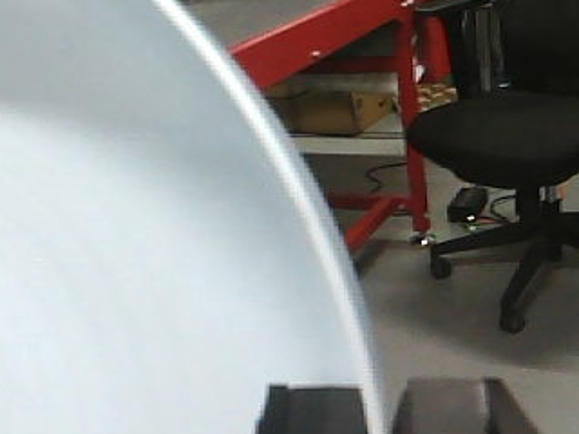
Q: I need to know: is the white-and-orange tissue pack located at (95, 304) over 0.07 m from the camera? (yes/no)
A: not in this picture
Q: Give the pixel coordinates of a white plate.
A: (37, 286)
